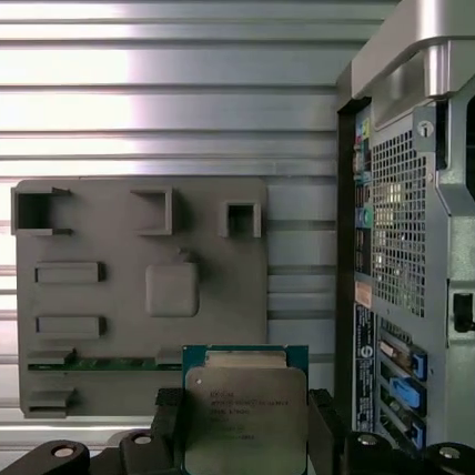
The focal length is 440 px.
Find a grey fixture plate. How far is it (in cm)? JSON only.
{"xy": [137, 294], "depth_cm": 38.4}
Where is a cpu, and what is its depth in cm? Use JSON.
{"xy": [244, 417], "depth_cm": 15.2}
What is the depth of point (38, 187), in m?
0.351
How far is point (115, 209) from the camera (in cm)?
38.2
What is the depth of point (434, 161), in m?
0.234
